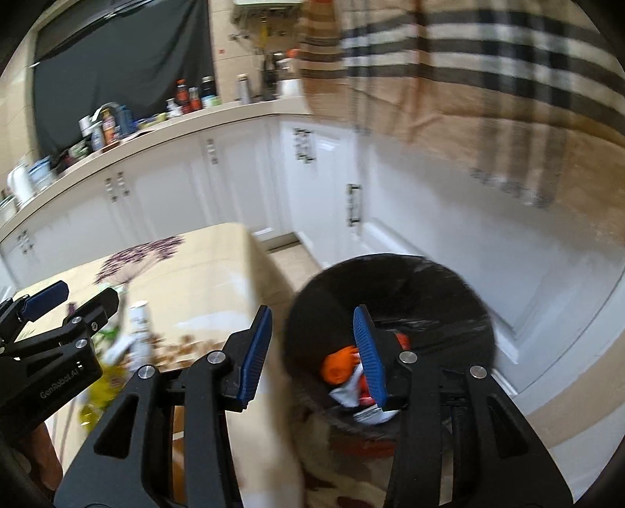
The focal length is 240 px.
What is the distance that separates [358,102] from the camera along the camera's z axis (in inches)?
14.40

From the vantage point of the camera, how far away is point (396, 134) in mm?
304

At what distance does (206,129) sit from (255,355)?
40.84 inches

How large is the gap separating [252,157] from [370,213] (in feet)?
2.258

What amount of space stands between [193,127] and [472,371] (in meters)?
1.078

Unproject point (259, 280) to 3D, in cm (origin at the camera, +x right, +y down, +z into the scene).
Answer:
(-6.0, 3.2, 26.3)

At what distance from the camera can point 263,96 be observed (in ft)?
3.941

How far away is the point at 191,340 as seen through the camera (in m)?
0.182

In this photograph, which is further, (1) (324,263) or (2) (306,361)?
(1) (324,263)

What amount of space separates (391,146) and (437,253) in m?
0.219

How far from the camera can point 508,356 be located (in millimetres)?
269

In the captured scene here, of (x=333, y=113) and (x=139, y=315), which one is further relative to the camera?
(x=333, y=113)

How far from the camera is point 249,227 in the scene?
1.201 m

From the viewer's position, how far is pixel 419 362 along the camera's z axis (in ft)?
0.236

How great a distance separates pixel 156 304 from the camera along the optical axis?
0.218 meters

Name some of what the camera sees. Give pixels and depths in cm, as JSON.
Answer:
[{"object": "bin", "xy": [391, 281], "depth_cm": 38.0}]

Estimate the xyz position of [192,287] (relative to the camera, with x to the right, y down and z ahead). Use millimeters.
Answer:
(-132, 39, 237)

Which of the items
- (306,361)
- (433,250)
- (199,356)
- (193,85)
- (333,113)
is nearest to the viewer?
(199,356)
